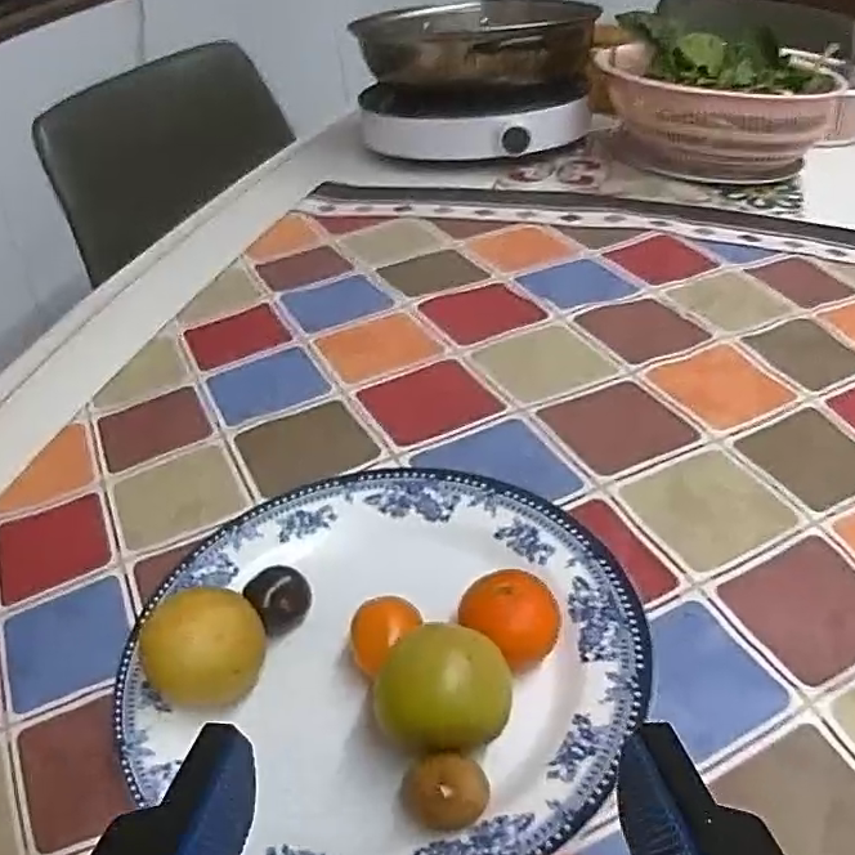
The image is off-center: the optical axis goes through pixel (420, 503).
Question: Taking the camera as the origin, where is the dark plum? Express it as x, y, z in cm along x forward, y left, z up.
Answer: [32.4, 6.6, -3.0]

Question: Measured from the camera, what are the coordinates of the brown kiwi along x forward, y left, z up? Please use cm.
Answer: [25.1, -0.4, -8.7]

